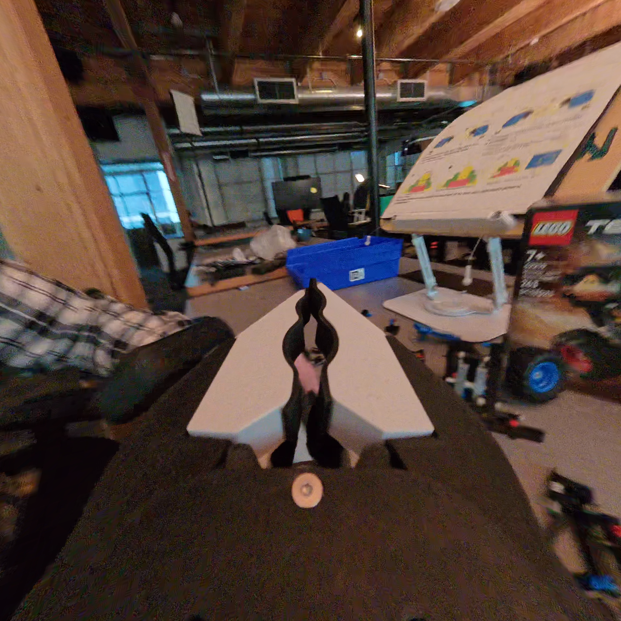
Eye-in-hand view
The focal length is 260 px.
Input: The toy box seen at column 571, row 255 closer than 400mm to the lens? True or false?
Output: true
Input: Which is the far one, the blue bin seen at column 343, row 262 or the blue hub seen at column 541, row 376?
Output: I'd go with the blue bin.
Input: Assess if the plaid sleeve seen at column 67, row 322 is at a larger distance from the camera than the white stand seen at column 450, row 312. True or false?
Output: false
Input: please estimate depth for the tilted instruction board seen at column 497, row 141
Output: Approximately 409mm.
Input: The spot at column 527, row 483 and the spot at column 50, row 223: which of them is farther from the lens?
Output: I'd go with the spot at column 50, row 223.
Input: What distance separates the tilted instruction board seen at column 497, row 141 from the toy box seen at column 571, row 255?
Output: I'd say 276mm.
